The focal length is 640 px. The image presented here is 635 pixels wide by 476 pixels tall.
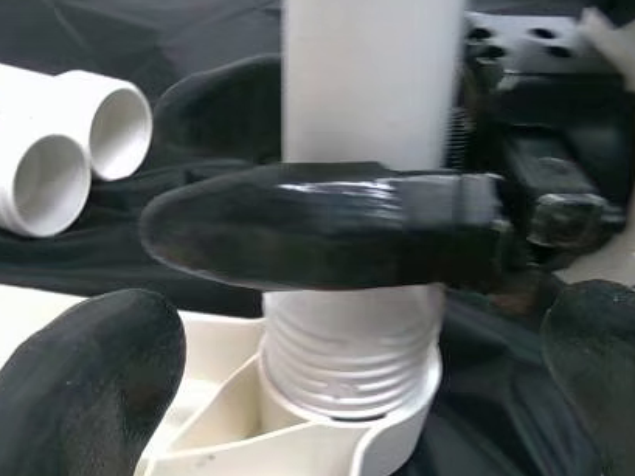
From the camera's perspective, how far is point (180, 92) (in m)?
0.164

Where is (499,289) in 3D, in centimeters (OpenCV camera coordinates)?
(3.5, 1.0, 12.2)

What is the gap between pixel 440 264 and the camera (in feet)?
0.368

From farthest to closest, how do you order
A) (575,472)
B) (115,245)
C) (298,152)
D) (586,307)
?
(115,245)
(575,472)
(298,152)
(586,307)

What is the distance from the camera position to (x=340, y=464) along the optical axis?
0.510 ft

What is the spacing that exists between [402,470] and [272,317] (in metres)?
0.062

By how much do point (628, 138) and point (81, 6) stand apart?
42.0 centimetres

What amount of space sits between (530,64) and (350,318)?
6.6 cm

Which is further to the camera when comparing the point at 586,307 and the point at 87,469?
the point at 586,307

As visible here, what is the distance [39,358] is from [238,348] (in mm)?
115

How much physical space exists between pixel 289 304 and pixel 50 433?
0.090 metres

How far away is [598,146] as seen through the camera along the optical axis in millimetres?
128

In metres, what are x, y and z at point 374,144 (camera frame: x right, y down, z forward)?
(0.011, -0.018, 0.123)

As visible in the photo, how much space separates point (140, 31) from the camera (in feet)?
1.388

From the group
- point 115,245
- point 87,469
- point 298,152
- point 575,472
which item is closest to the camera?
point 87,469

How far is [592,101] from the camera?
130 mm

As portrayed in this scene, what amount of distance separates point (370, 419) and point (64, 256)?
145mm

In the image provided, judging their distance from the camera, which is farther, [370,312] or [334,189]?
[370,312]

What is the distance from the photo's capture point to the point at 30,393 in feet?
0.206

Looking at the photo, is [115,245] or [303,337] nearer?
[303,337]

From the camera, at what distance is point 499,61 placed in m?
0.134

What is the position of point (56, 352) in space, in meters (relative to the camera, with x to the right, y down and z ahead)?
(-0.030, 0.013, 0.070)

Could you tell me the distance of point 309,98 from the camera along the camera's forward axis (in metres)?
0.124
